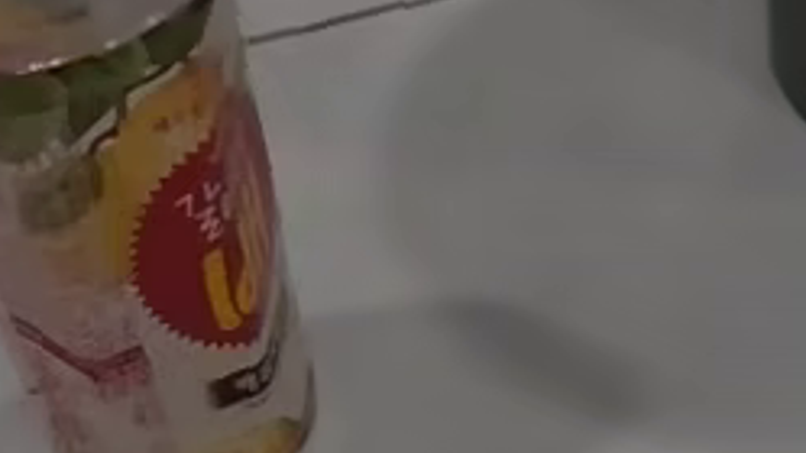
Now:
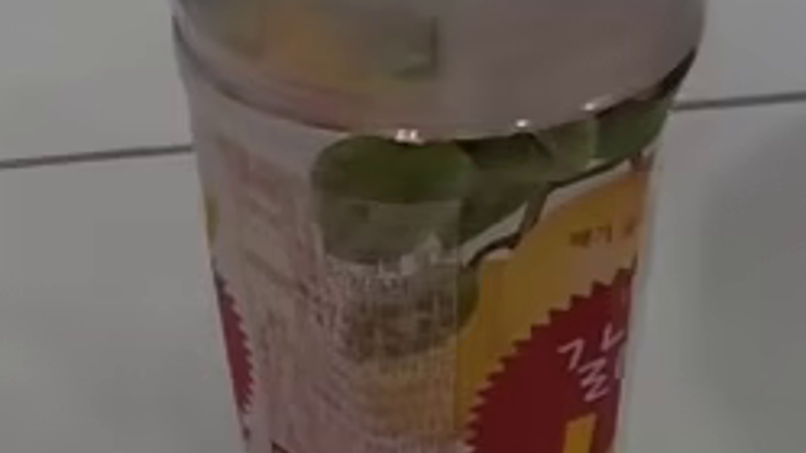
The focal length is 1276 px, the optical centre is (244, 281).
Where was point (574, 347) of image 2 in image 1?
[186, 201]
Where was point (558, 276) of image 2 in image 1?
[155, 153]
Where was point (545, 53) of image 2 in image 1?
[94, 2]
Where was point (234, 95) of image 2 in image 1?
out of view
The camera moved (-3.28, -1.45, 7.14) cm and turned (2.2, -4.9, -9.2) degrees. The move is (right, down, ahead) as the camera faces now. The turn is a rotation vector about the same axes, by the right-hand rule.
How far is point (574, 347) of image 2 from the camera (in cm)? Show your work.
Match in image 1: (186, 201)
Lens distortion: small
With the camera's turn undone = (186, 201) rotated by (-2.2, 4.9, 9.2) degrees = (304, 250)
Parallax in x = 304 - 574 = -270 px
Pixels from centre = 304 - 244 = 60 px
Depth = (focal length × move right - pixels from centre × move ahead) / parallax = (1276 × (-3.28) - 60 × 7.14) / (-270) = (-4185.28 - 428.4) / (-270) = -4613.68 / (-270) = 17.1 cm
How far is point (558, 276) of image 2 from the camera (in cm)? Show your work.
Match in image 1: (155, 153)
Lens distortion: small
With the camera's turn undone = (155, 153) rotated by (-2.2, 4.9, 9.2) degrees = (282, 199)
Parallax in x = 282 - 558 = -276 px
Pixels from centre = 282 - 244 = 38 px
Depth = (focal length × move right - pixels from centre × move ahead) / parallax = (1276 × (-3.28) - 38 × 7.14) / (-276) = (-4185.28 - 271.32) / (-276) = -4456.6 / (-276) = 16.1 cm
